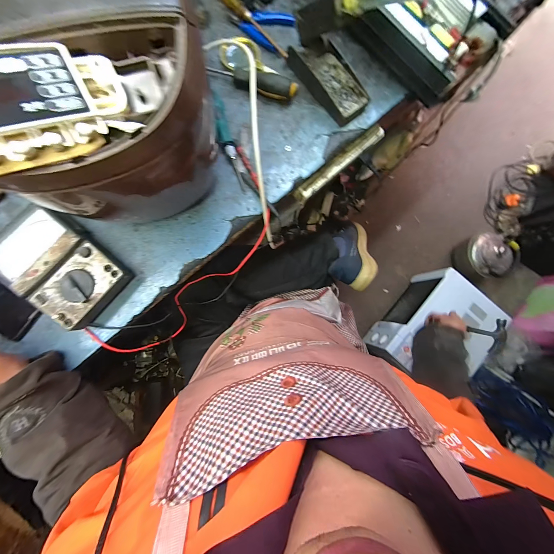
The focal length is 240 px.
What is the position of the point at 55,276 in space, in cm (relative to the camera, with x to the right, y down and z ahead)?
(-31.8, -0.1, 34.4)

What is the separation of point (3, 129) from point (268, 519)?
31.2 cm

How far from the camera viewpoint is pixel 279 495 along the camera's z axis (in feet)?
0.52

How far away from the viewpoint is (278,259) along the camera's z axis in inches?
23.03

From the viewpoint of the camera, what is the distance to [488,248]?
1.18m

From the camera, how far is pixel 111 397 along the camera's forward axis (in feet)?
3.16

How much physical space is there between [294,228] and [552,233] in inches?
51.37

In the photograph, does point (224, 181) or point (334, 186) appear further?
point (334, 186)

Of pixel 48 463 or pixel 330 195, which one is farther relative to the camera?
pixel 330 195

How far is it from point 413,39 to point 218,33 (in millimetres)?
347

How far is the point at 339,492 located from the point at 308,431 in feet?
0.16

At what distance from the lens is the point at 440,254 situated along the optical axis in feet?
4.28

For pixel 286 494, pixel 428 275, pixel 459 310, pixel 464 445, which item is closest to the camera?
pixel 286 494

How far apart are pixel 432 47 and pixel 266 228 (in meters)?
0.42

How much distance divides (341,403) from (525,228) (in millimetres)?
1760

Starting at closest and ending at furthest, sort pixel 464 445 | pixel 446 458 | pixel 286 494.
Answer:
1. pixel 286 494
2. pixel 446 458
3. pixel 464 445

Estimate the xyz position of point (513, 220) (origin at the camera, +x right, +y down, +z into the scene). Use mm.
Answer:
(1357, -322, 1370)

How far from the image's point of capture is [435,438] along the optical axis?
0.20m

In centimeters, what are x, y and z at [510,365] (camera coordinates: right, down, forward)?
(110.0, 41.5, 112.6)

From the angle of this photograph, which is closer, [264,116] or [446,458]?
[446,458]

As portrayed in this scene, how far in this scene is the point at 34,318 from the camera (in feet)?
1.22

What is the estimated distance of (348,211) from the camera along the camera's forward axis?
4.076 ft

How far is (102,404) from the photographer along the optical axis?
368mm
